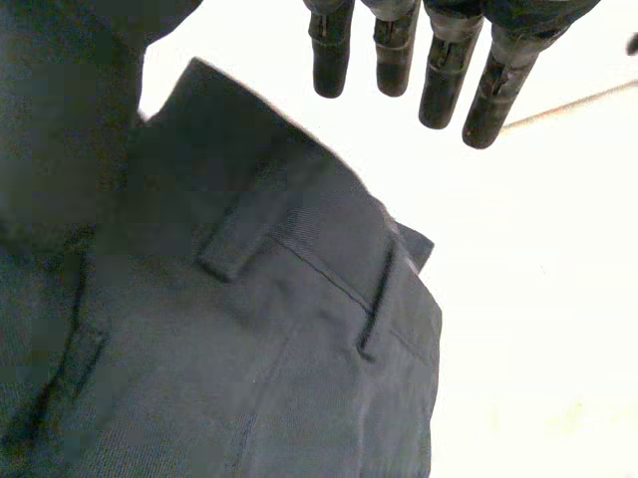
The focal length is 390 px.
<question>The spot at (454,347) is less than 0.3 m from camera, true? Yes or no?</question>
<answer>No.</answer>
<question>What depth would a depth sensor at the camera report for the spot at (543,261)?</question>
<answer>0.67 m.</answer>
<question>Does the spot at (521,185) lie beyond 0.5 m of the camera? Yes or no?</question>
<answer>Yes.</answer>
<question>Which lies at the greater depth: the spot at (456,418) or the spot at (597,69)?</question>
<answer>The spot at (597,69).</answer>
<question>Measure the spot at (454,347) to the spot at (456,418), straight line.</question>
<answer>0.09 m.</answer>
